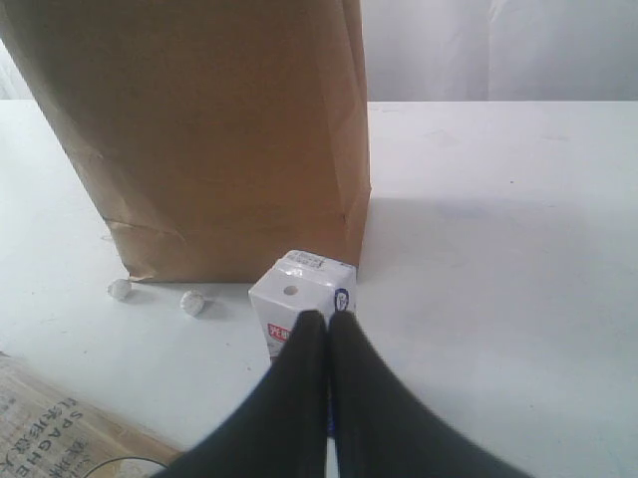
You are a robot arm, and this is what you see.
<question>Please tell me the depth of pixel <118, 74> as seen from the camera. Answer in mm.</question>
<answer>289 millimeters.</answer>
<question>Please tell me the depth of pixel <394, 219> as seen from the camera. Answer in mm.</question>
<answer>466 millimeters.</answer>
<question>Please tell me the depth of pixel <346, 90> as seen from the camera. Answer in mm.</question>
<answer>321 millimeters.</answer>
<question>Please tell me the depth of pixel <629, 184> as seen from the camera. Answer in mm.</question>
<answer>468 millimeters.</answer>
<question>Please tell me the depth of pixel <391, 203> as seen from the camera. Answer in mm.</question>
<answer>492 millimeters.</answer>
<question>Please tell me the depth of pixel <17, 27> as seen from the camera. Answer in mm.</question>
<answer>277 millimeters.</answer>
